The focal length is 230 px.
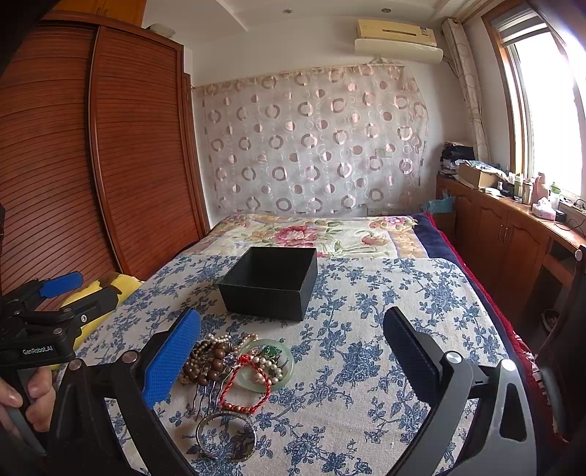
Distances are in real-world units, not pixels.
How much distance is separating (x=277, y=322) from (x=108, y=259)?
0.914 m

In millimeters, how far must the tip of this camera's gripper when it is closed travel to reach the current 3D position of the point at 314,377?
151

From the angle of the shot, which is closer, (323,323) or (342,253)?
(323,323)

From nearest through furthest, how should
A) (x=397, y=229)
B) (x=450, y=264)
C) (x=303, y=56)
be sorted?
(x=450, y=264)
(x=397, y=229)
(x=303, y=56)

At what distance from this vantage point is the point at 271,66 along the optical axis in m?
1.716

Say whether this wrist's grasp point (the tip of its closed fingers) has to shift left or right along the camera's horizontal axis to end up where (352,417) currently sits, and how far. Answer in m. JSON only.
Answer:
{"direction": "right", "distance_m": 0.059}

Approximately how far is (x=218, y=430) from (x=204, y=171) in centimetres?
251.4

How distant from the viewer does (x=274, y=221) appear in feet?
5.203

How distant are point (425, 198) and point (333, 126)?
45.62 inches

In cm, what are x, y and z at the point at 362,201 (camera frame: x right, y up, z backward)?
(69.6, 44.9, -214.6)

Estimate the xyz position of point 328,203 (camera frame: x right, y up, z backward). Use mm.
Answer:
(363, 434, -2222)

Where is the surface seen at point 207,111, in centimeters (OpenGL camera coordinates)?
(-90.2, 145.1, -197.9)

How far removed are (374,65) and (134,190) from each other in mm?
2222

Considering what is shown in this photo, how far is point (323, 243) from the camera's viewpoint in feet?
4.002

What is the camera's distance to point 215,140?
211.2cm

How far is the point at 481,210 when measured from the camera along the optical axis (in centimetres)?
117.3

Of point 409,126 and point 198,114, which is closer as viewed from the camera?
point 409,126

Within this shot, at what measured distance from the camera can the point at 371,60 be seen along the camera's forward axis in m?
1.524

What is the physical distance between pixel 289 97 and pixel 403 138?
3.783 ft

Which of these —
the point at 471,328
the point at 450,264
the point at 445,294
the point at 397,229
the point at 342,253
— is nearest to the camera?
the point at 471,328

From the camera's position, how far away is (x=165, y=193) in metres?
1.126

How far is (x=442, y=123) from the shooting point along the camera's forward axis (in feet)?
5.320

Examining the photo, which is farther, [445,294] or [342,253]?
[342,253]

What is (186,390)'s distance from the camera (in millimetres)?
211

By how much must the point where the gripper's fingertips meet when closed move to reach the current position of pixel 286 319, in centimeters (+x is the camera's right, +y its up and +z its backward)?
(-0.9, -7.0, -18.9)

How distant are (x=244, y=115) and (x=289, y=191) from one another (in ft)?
3.045

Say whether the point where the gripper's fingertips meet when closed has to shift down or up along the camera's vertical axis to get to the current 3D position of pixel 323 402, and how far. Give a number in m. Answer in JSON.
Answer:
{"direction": "down", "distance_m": 0.128}
